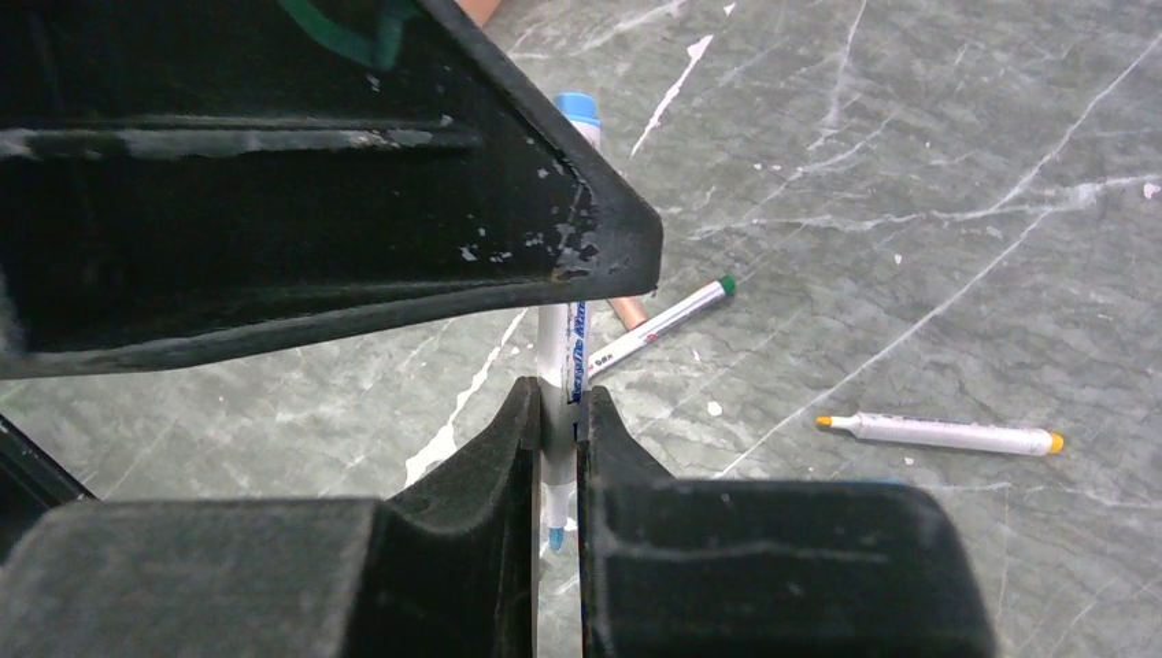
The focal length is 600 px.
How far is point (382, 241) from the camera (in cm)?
7.9
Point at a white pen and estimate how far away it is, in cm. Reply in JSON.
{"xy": [877, 428], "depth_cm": 28.9}
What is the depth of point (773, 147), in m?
0.351
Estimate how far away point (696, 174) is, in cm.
35.1
